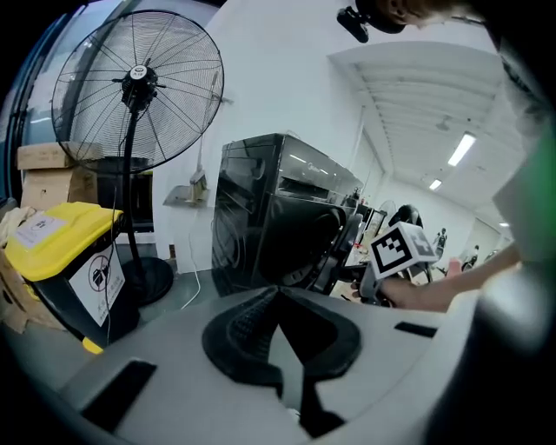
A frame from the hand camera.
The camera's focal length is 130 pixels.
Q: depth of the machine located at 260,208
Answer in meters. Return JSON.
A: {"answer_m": 0.320}
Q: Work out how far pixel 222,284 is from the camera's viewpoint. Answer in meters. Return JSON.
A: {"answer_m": 0.657}
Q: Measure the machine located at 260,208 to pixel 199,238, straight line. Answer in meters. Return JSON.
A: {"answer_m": 0.660}
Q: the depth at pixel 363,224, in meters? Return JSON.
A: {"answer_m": 1.768}
